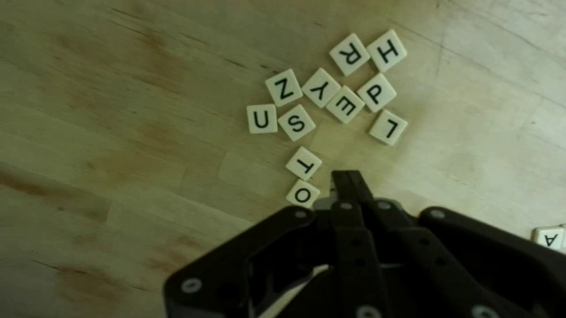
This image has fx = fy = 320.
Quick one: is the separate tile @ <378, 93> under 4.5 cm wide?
Yep
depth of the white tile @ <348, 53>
19.8 cm
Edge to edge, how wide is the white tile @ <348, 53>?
1.9 cm
